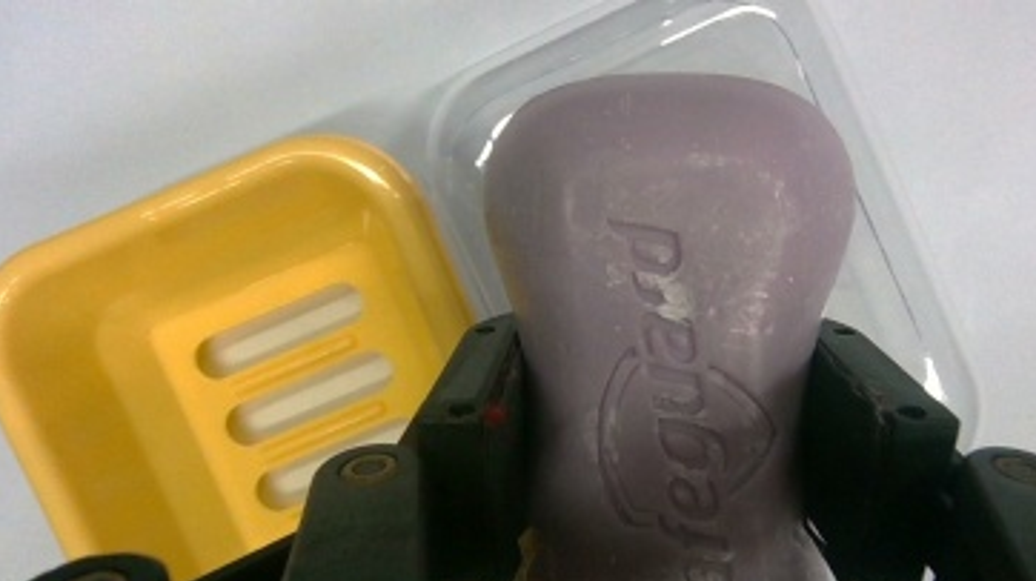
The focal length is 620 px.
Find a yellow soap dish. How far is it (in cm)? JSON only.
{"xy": [210, 356], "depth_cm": 14.7}
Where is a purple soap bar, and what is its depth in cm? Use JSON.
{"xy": [671, 356], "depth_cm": 7.9}
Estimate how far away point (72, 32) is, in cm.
15.0
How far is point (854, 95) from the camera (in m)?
0.155
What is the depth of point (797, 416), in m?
0.085
